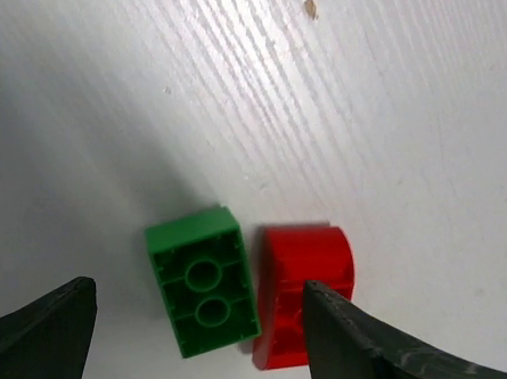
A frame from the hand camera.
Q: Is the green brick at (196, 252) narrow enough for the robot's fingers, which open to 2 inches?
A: Yes
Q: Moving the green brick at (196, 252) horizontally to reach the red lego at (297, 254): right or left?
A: Right
